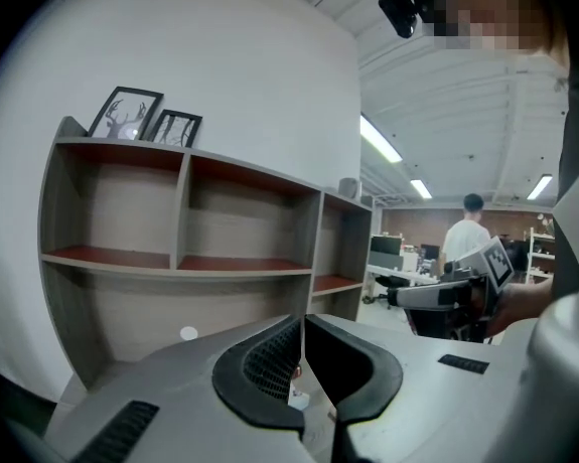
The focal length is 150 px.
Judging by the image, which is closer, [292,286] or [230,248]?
[230,248]

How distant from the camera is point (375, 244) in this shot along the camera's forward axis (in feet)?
8.273

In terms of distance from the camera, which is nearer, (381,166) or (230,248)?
(230,248)

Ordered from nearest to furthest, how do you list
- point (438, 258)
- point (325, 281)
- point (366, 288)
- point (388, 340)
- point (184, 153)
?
1. point (388, 340)
2. point (184, 153)
3. point (325, 281)
4. point (366, 288)
5. point (438, 258)

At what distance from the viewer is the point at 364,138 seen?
2195mm

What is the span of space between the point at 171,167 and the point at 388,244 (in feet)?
9.284

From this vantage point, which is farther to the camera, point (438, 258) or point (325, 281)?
point (438, 258)

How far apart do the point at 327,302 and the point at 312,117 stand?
0.767 metres

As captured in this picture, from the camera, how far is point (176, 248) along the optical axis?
234mm

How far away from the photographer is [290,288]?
461 millimetres

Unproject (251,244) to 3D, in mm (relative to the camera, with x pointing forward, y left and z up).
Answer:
(435, 111, -36)

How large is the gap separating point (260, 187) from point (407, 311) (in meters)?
0.437

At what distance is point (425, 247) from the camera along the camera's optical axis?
11.469ft

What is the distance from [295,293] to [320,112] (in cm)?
70.4

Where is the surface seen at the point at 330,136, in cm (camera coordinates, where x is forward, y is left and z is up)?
(57.3, -16.8, 40.3)

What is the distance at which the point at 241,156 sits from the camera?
40.5 cm

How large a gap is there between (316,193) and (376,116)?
7.429 ft

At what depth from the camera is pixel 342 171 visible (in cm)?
61.3

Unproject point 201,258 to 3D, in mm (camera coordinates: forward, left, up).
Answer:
(347, 218, -64)

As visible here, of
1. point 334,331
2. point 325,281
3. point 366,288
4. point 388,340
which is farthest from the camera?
point 366,288

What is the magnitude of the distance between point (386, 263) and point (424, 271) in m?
0.635

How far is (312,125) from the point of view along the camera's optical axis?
523 millimetres

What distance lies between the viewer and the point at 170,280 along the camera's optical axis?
32.3cm
